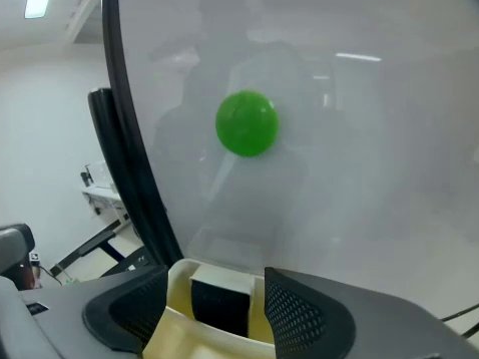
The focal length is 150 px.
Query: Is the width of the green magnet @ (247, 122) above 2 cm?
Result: Yep.
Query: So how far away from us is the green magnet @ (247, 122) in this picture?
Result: ~3.1 in.
